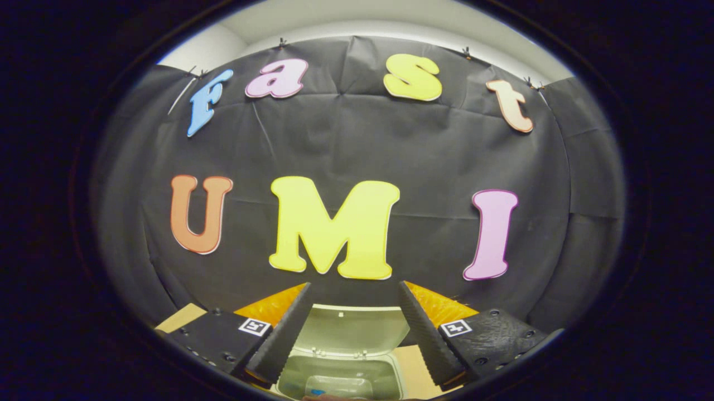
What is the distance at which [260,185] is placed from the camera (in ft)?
1.434

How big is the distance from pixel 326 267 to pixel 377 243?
0.151m

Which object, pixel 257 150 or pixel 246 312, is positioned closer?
pixel 246 312

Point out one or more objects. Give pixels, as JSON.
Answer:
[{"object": "bin", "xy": [337, 379]}]

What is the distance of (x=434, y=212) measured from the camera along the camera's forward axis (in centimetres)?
42.9

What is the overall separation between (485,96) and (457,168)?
0.377 meters

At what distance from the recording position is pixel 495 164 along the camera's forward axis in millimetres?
395

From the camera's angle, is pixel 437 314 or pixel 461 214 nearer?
pixel 437 314

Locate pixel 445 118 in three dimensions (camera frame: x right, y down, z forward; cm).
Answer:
(25.8, -29.8, 42.1)

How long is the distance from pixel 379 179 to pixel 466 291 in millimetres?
462

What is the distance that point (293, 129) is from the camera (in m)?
0.443

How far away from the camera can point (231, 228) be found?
0.420 meters

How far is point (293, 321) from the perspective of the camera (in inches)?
3.37

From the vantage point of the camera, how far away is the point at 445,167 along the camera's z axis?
0.427m

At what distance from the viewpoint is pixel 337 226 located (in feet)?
1.441

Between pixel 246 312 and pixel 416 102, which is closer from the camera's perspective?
pixel 246 312

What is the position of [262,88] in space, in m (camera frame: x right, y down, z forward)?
(-0.338, -0.471, 0.417)

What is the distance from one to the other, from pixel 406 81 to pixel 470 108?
227 millimetres
